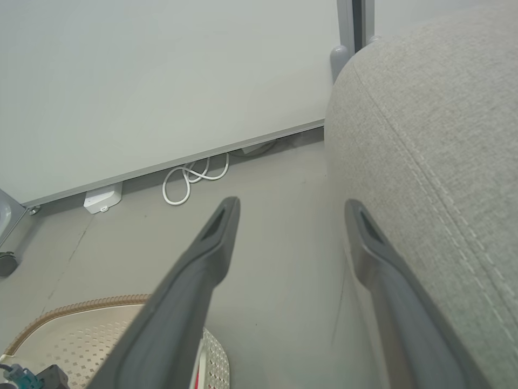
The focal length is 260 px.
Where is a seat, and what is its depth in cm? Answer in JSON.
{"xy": [490, 162], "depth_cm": 12.8}
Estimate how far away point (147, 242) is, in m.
0.63
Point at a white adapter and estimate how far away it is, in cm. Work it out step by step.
Position in the image: (103, 198)
Opposite edges: (83, 205), (121, 194)
Span in pixels = sqrt((121 - 83)^2 + (205 - 194)^2) = 40 px
Physical span ≈ 10.6 cm
Depth = focal length * physical span / span in pixels = 260 * 10.6 / 40 = 68.9 cm
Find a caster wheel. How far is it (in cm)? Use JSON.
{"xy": [2, 265], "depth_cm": 64.1}
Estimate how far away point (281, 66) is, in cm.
57.2
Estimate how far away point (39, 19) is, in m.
0.45
